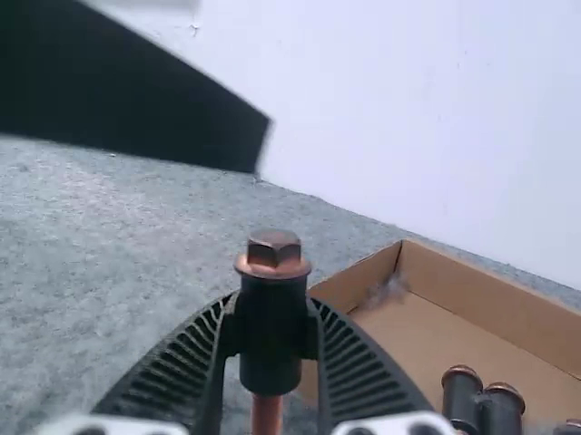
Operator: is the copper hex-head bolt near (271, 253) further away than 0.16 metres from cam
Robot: nope
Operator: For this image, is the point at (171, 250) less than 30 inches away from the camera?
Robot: yep
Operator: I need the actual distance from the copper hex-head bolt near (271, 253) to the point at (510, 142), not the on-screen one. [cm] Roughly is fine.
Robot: 36 centimetres
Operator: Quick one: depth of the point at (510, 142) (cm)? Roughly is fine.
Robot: 39 centimetres
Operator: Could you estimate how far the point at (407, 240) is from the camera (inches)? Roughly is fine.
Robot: 13 inches
